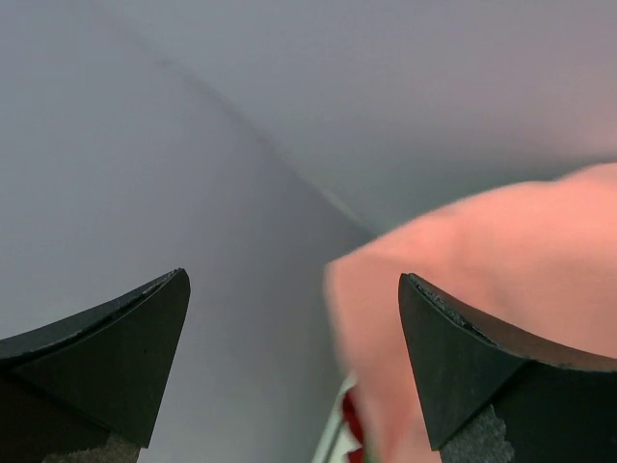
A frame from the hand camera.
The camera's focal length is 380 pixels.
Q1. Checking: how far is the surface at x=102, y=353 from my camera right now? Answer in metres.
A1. 0.088

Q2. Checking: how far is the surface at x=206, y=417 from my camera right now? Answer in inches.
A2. 11.4

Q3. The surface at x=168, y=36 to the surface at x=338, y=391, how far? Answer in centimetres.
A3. 30.2

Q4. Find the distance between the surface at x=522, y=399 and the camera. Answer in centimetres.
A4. 6.5

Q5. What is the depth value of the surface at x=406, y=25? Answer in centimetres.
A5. 15.6

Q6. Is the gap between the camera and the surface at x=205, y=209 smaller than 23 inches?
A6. yes

